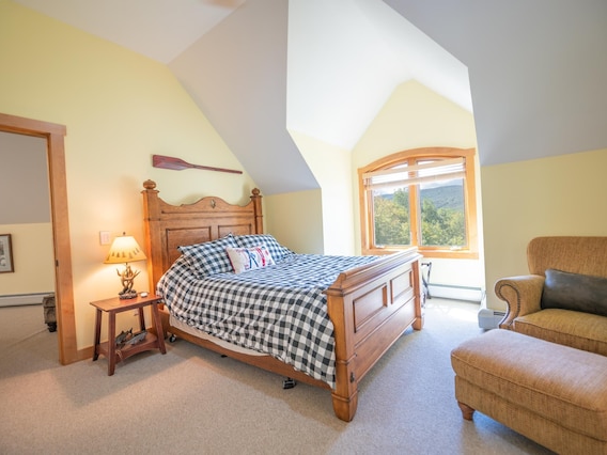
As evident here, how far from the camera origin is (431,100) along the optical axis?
3762 mm

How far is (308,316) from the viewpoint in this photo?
1.74 meters

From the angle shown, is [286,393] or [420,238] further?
[420,238]

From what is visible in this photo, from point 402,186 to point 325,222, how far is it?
4.27 ft

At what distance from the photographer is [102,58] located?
2.77 metres

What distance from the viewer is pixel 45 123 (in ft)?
7.94

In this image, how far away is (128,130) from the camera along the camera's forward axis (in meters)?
2.93

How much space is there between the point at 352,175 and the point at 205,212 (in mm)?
2396

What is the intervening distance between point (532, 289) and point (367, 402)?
150cm

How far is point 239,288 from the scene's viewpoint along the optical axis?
2187 mm

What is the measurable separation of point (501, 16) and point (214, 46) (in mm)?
2466

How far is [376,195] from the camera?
4495 mm

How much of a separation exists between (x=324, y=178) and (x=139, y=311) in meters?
2.74

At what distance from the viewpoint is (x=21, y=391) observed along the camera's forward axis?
2.11m

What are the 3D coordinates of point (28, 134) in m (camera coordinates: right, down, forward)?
(-2.35, -0.80, 2.40)

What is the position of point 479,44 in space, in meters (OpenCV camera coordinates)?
(1.26, -1.31, 1.99)

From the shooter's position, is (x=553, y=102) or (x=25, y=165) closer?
(x=553, y=102)

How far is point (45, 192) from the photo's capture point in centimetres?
450

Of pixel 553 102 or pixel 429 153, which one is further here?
pixel 429 153

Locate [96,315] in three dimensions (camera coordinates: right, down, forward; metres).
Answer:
(-1.86, 0.80, 2.53)

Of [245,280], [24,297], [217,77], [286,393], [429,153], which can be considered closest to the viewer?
[286,393]

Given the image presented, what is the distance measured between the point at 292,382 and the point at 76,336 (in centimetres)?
205

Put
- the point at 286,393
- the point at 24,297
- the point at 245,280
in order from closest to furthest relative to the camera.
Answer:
1. the point at 286,393
2. the point at 245,280
3. the point at 24,297
